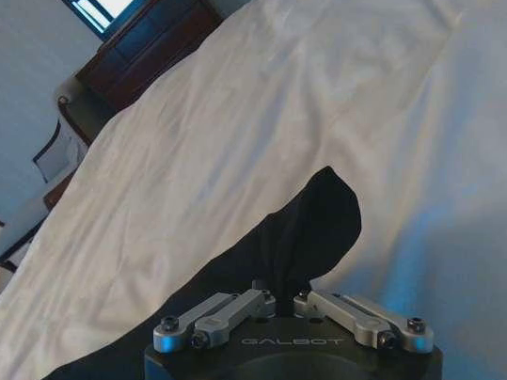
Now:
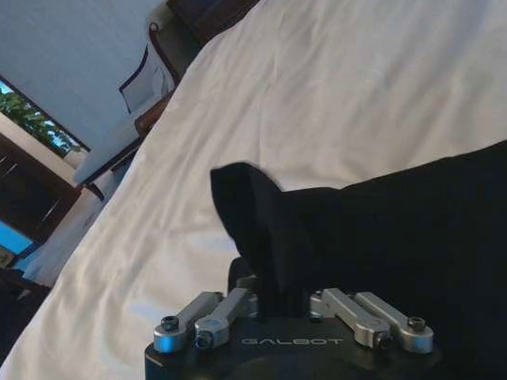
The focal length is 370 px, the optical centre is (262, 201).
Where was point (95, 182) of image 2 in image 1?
[10, 259]
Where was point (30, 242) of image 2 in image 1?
out of view
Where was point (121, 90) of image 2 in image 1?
[35, 161]
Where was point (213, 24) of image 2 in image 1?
[125, 93]
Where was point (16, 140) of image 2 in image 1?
out of view
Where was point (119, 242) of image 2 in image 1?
[6, 337]
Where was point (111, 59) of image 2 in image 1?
[22, 131]
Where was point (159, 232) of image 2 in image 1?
[42, 324]
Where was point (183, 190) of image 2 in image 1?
[66, 279]
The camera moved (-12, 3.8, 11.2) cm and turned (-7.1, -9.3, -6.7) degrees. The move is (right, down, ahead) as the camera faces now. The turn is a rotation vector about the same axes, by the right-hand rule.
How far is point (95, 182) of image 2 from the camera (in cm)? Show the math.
Match in image 1: (10, 259)
Lens distortion: small
Without the rotation = (10, 259) rotated by (7.1, 9.3, 6.7) degrees = (89, 186)
Shift in x = 89 - 95 = -6 px, too small to triangulate
Depth ≈ 434.8 cm
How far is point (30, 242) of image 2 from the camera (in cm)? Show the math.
Match in image 1: out of view, so can't triangulate
Depth ≈ 435.5 cm
